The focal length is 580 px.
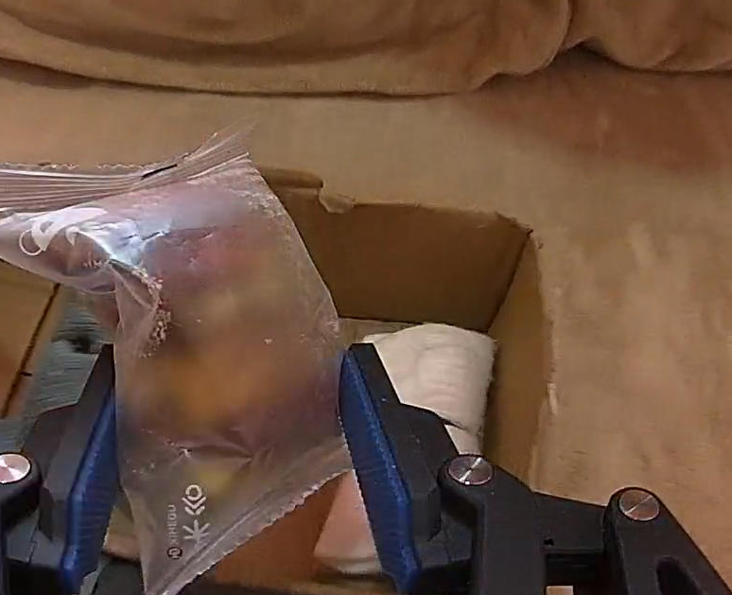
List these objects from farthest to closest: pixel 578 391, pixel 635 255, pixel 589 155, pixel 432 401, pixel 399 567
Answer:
1. pixel 589 155
2. pixel 635 255
3. pixel 578 391
4. pixel 432 401
5. pixel 399 567

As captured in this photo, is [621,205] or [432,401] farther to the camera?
[621,205]

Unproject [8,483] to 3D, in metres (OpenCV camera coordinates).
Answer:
(-0.048, 0.029, 0.068)

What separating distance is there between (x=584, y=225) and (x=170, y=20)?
0.847 ft

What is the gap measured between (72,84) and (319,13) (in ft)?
0.585

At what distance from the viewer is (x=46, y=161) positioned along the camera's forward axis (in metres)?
0.297

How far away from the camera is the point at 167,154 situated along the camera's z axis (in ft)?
0.990

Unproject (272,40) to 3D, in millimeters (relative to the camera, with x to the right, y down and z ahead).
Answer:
(-51, -150, 314)

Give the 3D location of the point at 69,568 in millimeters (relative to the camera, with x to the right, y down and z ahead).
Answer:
(-36, 37, 63)

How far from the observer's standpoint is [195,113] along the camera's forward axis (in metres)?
0.322

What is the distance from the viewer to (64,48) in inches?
12.73

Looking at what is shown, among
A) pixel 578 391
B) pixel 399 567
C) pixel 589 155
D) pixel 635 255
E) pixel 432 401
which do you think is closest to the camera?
pixel 399 567

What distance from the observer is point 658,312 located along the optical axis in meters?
0.249

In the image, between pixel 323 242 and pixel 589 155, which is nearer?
pixel 323 242

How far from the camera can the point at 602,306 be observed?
0.827 ft

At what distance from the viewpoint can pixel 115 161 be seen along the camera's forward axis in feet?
0.975

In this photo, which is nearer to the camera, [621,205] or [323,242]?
[323,242]

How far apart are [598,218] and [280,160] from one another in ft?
0.559

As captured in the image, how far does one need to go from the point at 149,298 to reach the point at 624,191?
267 mm

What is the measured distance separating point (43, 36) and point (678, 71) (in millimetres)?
443

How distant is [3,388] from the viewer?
21.4cm

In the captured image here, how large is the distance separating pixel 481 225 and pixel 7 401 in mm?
202

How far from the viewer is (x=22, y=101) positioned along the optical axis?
1.082 ft
